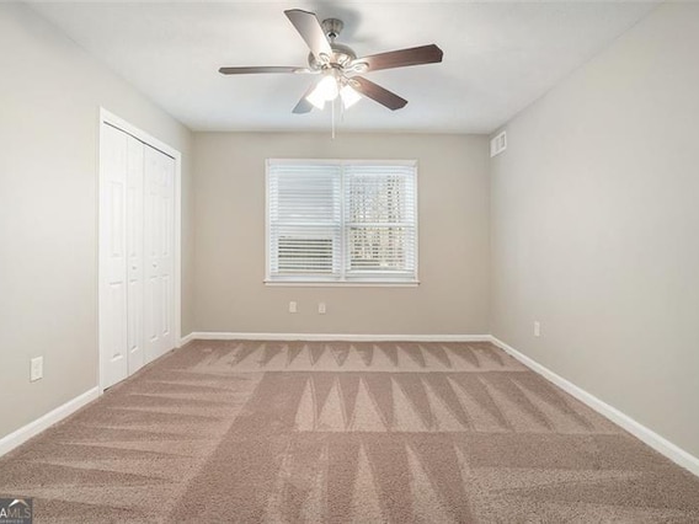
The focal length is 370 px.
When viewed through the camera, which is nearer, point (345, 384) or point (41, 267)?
point (41, 267)

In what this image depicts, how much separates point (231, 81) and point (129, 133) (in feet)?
3.21

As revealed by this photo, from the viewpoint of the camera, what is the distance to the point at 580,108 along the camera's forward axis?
276 centimetres

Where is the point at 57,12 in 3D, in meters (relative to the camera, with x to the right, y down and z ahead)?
(-1.73, -1.48, 2.21)

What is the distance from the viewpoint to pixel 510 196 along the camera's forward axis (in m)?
3.96

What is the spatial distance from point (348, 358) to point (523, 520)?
2355 millimetres

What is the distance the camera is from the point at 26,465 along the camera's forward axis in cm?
187

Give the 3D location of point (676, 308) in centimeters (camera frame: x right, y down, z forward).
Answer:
(171, 24, 195)

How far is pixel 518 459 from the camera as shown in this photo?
1940mm

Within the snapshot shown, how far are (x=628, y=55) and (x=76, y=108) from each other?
3.59 m

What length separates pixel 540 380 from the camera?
312cm

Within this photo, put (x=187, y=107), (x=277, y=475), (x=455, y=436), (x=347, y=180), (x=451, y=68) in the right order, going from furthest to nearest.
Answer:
(x=347, y=180) > (x=187, y=107) > (x=451, y=68) > (x=455, y=436) > (x=277, y=475)

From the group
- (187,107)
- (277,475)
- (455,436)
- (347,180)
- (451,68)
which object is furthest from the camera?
(347,180)

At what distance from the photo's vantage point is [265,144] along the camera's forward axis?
176 inches

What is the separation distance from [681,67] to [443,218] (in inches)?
106

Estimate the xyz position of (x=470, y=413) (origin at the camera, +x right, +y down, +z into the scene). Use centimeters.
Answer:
(81, 101, 249)

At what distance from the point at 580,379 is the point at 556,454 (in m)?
0.97

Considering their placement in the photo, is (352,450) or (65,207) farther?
(65,207)

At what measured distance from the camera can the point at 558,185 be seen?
3051 mm

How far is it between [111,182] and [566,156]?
3580 mm

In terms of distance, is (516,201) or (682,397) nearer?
(682,397)

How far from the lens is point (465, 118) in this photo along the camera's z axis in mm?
3945

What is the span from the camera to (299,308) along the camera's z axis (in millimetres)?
4500
